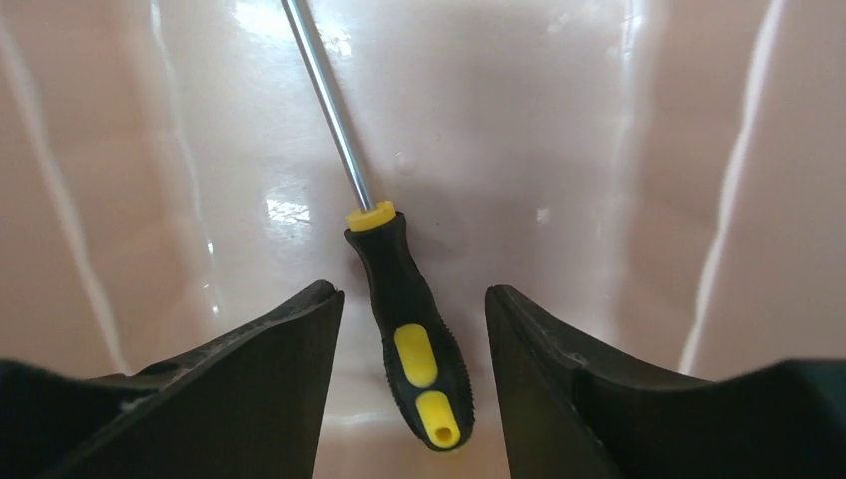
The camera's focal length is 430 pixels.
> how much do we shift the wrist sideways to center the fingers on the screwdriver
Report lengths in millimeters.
right by 3
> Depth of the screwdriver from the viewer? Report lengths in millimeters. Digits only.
151
